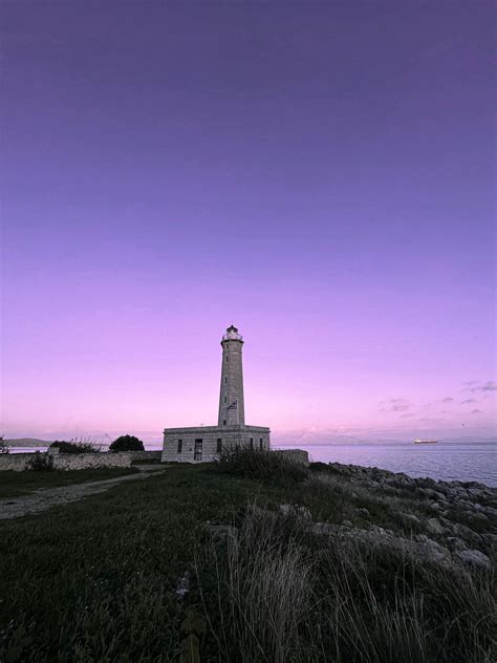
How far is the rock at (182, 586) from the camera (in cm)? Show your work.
Edges: (188, 570), (179, 599)
True size: about 35.5 cm
Size in pixels = sqrt((188 - 179)^2 + (599 - 570)^2) = 30 px
Focal length: about 350 px
Distance = focal length * true size / size in pixels = 350 * 35.5 / 30 = 414.2 cm
